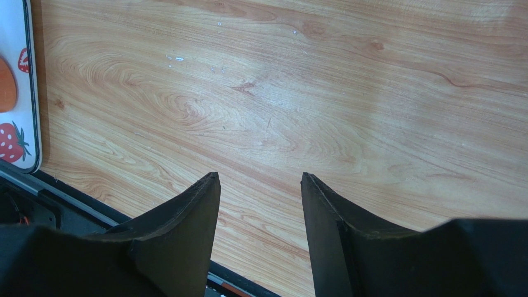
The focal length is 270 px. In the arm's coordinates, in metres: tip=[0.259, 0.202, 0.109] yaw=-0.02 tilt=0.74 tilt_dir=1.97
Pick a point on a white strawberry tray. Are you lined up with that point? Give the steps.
White strawberry tray: pixel (21, 147)
Going straight down, the gripper lands at: (298, 144)
Offset right in the picture ≈ -0.410 m
Offset up in the picture ≈ -0.028 m
Picture right, in the arm's axes = (cos(yaw), sin(yaw)) = (cos(-0.02), sin(-0.02)) = (1.000, -0.020)
Picture up, in the arm's axes = (-sin(yaw), cos(yaw)) = (0.020, 1.000)
Move = offset right · picture right + offset up · picture up = -0.410 · (1.000, -0.020) + (-0.028) · (0.020, 1.000) = (-0.411, -0.020) m
New position = tip + move = (0.259, 0.202) + (-0.411, -0.020) = (-0.152, 0.182) m
Length of the move = √((-0.411)² + (-0.020)²) = 0.411 m
Lined up (within 0.02 m)? 0.411 ≥ 0.02, so no
